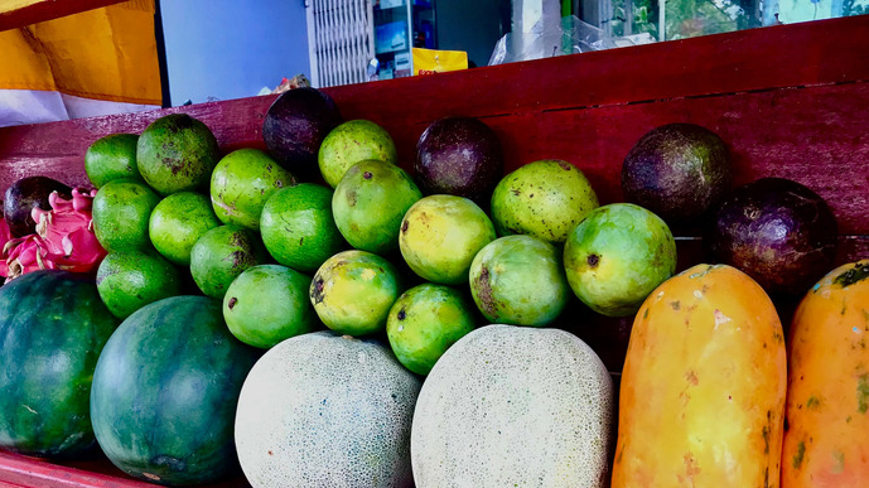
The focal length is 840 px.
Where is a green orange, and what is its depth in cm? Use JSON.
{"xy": [300, 227], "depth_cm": 88.6}
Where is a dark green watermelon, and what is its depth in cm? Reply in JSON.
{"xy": [172, 392], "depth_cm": 83.3}
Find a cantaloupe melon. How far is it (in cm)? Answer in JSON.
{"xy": [327, 425], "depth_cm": 75.1}
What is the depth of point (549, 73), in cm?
93.1
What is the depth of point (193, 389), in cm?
83.8
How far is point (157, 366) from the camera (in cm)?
84.5
